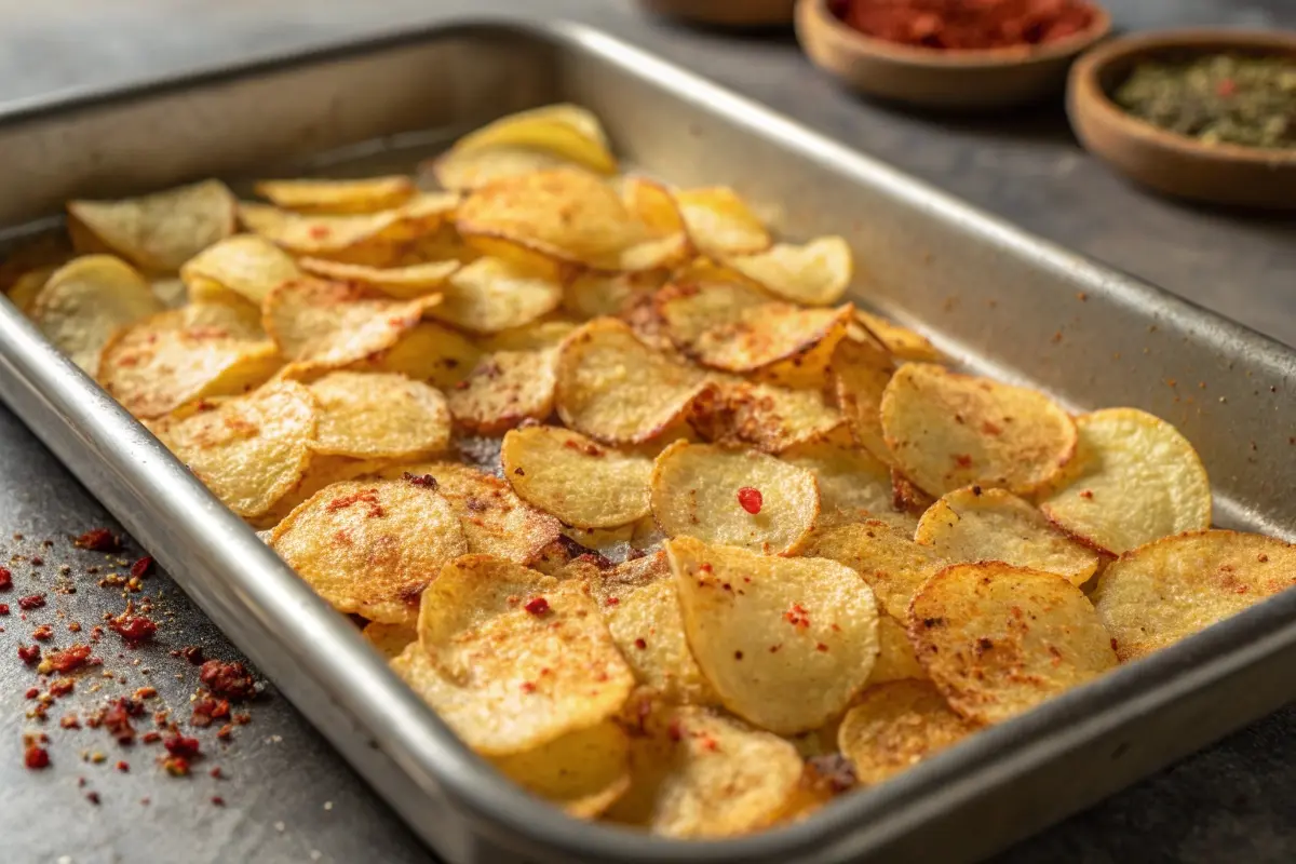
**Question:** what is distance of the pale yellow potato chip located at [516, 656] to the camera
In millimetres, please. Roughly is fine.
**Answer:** Close to 496 mm.

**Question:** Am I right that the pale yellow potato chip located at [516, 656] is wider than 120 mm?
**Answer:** no

